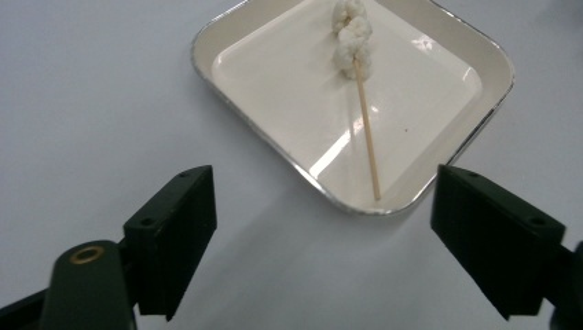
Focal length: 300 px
1. The spot at (59, 110) or the square white tray at (454, 48): which one is farther away from the camera?
Options: the square white tray at (454, 48) | the spot at (59, 110)
the square white tray at (454, 48)
2. How far away does the spot at (21, 121) sit from the point where this was shot?
Options: 13.6 in | 6.3 in | 2.9 in | 29.5 in
6.3 in
3. The spot at (278, 79) is how far from the camera?
Options: 7.2 in | 3.4 in
7.2 in
4. depth from camera for the wooden skewer at (367, 129)
Options: 6.6 in | 4.6 in
6.6 in
5. From this vantage point, how far off is the spot at (506, 146)?
Options: 13.4 in | 25.9 in | 50.1 in | 6.9 in
6.9 in
6. Q: distance between the spot at (506, 146) and the spot at (407, 191)?
Options: 3.0 in | 1.4 in | 0.6 in
3.0 in
7. Between the spot at (175, 51) and the spot at (30, 169), which is nearer the lens?
Options: the spot at (30, 169) | the spot at (175, 51)
the spot at (30, 169)
8. Checking: how far is the wooden skewer at (367, 129) from the spot at (59, 110)?
Options: 6.8 in | 3.0 in | 4.5 in | 10.2 in
6.8 in
